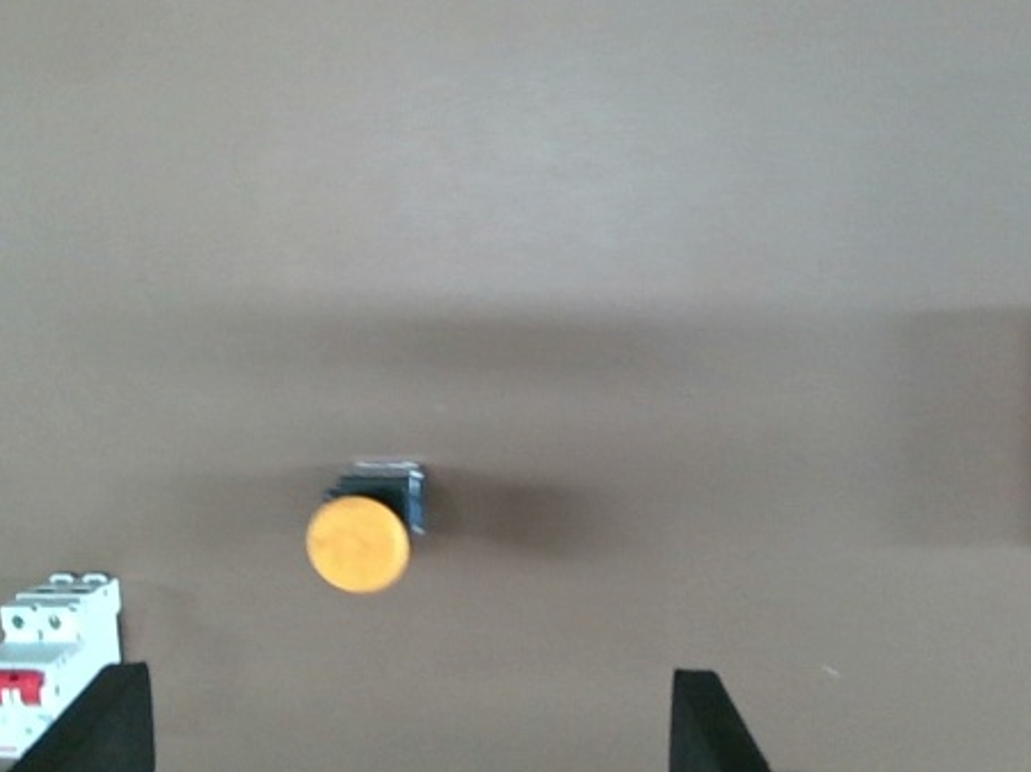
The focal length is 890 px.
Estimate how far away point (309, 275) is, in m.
0.415
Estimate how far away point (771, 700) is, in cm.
43.2
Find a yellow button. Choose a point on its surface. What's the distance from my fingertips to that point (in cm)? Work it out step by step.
Where the fingertips would meet: pixel (420, 693), depth ≈ 16.4 cm
Yellow button: pixel (360, 544), depth ≈ 35.4 cm
Ahead = object depth - fingertip depth = 35.4 - 16.4 = 19.0 cm
Right of the fingertips ≈ -3.7 cm
Down from the fingertips ≈ 1.0 cm
Distance = √(ahead² + right² + down²) = √(19.0² + (-3.7)² + 1.0²) = 19.4 cm
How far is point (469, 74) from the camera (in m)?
0.399
